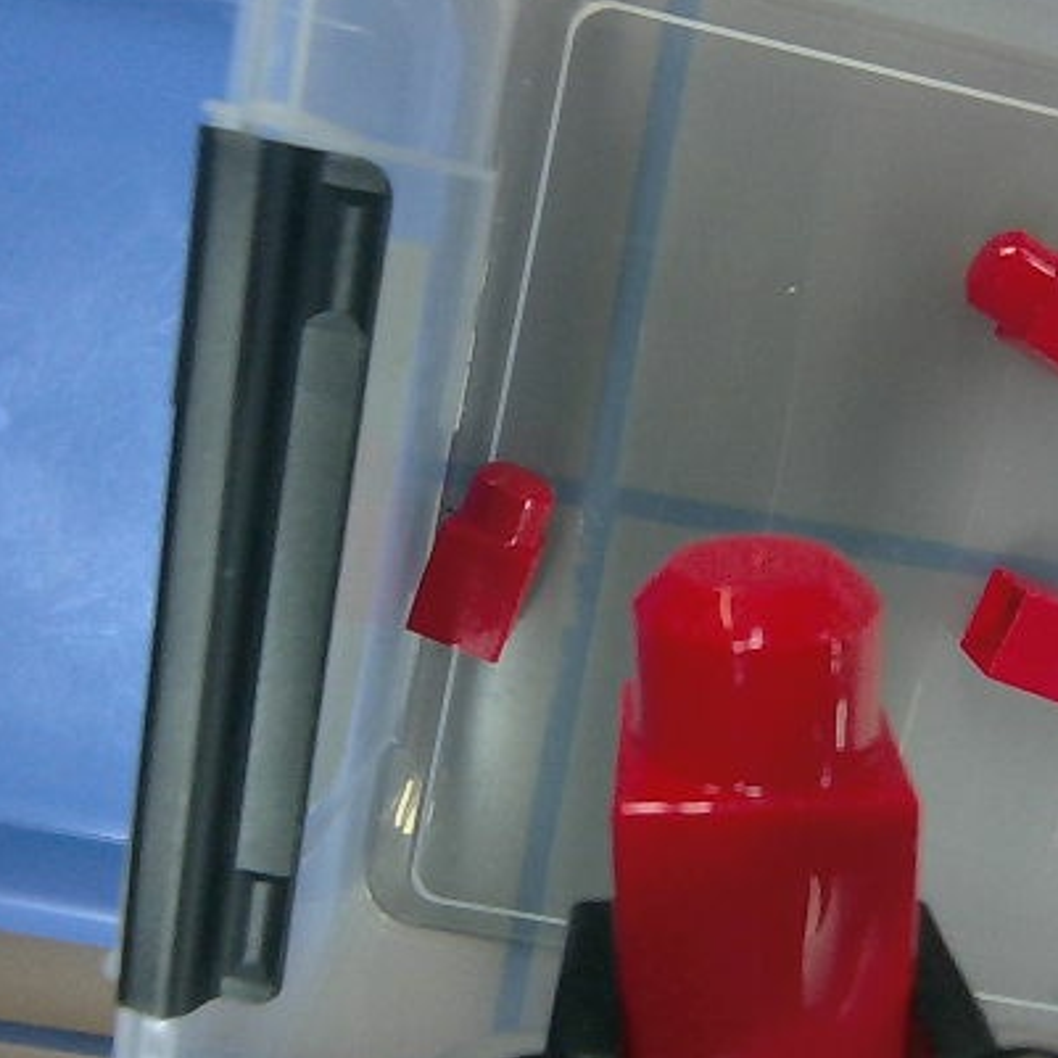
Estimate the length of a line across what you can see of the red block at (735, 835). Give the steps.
Actual size ~ 3.3 cm
Opposite edges: (616, 835), (916, 835)
Size in the image = 916 - 616 = 300 px
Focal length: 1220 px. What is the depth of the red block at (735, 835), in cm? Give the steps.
Depth = focal length * actual size / size in the image = 1220 * 3.3 / 300 = 13.4 cm
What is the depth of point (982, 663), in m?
0.368
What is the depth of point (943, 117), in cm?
36.1
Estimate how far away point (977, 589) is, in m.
0.386
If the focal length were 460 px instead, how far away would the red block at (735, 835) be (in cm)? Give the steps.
Depth = focal length * actual size / size in the image = 460 * 3.3 / 300 = 5.1 cm
